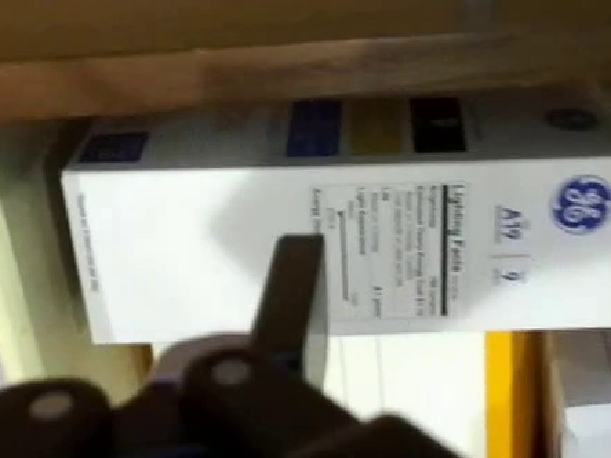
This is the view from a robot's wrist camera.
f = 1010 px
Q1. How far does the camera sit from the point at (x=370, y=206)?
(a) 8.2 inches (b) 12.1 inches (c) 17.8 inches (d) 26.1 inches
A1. b

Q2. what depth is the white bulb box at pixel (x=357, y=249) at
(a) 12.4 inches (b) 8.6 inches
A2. a

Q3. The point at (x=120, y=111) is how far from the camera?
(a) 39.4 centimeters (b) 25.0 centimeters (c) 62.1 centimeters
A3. b

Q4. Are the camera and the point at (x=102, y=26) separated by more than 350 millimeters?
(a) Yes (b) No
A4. b

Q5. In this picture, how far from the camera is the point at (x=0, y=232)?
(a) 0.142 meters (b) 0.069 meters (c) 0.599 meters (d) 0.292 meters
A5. d

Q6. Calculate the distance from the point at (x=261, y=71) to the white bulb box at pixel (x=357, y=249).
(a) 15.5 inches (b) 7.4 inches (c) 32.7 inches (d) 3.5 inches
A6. d

